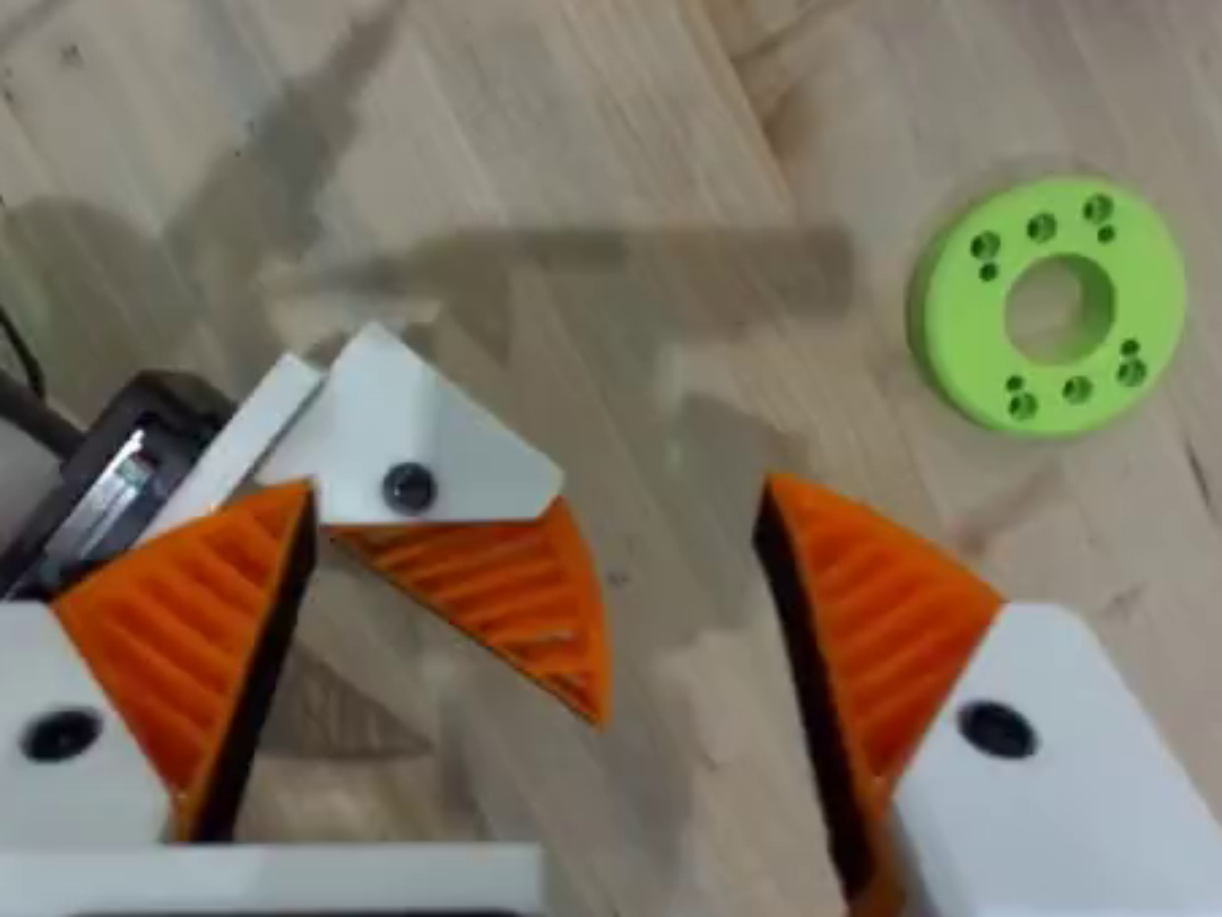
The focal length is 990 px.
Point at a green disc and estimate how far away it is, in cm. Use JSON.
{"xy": [1071, 217], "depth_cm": 32.9}
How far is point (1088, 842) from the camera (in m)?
0.101
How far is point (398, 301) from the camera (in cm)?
35.7
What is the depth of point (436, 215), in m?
0.351
